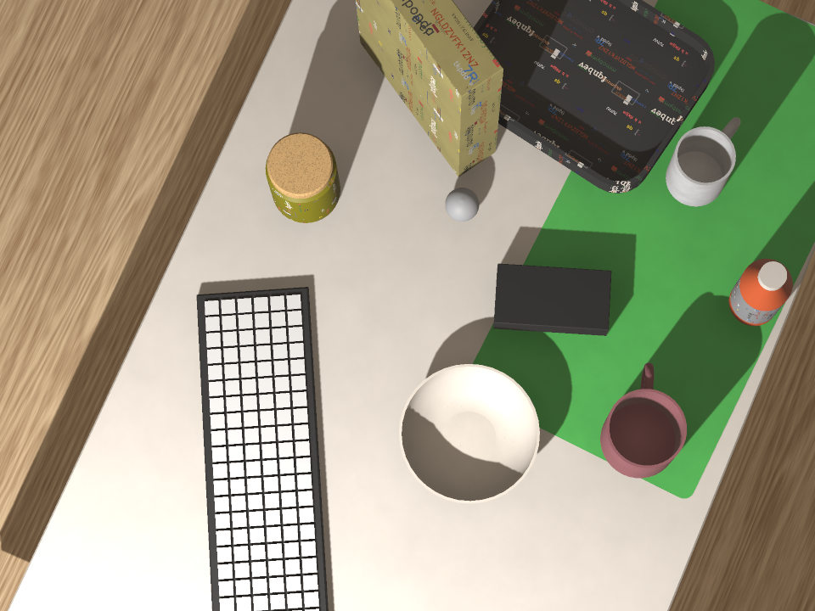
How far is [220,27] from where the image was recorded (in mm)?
3296

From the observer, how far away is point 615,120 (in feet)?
8.014

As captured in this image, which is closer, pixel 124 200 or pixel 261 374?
pixel 261 374

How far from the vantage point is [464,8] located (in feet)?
8.128

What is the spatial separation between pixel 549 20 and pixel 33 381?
1.129 metres

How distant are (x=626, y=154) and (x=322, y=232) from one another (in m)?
0.370

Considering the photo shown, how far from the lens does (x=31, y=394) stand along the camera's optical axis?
3181 mm

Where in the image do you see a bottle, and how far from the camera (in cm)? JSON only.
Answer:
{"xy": [761, 292], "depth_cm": 227.7}

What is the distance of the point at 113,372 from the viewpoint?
125.42 inches

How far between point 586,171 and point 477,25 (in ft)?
0.717

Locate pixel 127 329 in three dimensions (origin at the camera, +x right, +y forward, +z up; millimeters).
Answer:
(-432, 3199, -37)

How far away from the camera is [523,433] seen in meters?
2.354

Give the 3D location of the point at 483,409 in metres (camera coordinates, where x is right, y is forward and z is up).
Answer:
(0.087, 2.374, -0.119)

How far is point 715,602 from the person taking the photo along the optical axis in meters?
3.101

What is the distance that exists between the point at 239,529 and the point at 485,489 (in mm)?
281

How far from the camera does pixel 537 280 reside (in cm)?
237.2

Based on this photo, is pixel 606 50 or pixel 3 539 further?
pixel 3 539

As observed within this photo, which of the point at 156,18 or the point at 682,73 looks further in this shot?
the point at 156,18
